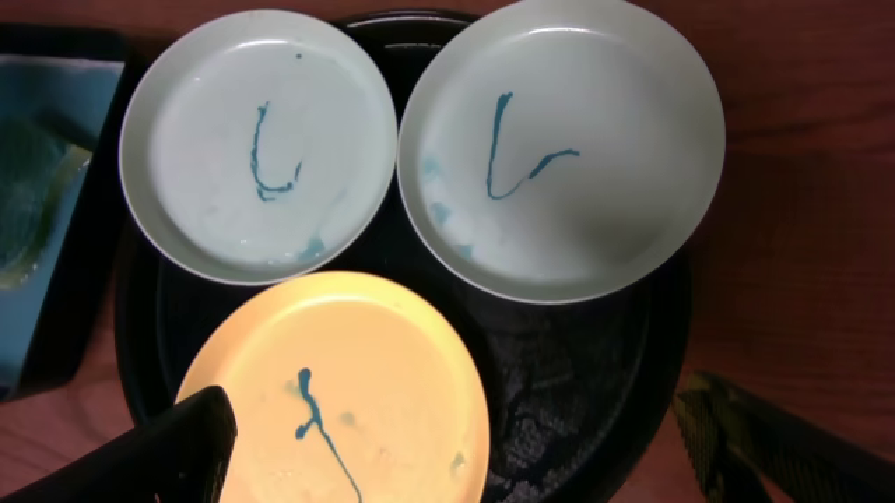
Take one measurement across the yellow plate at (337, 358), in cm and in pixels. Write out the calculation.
Physical span ≈ 17.8 cm
Edges: (181, 387), (481, 387)
Span in the image = 481 − 181 = 300 px
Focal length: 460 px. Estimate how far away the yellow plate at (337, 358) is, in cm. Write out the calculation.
Distance = focal length × physical span ÷ span in the image = 460 × 17.8 ÷ 300 = 27.3 cm
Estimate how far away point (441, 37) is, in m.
0.32
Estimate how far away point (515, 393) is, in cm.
26.6
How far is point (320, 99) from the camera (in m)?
0.31
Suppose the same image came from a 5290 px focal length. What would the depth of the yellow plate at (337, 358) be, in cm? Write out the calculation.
Distance = focal length × physical span ÷ span in the image = 5290 × 17.8 ÷ 300 = 313.9 cm
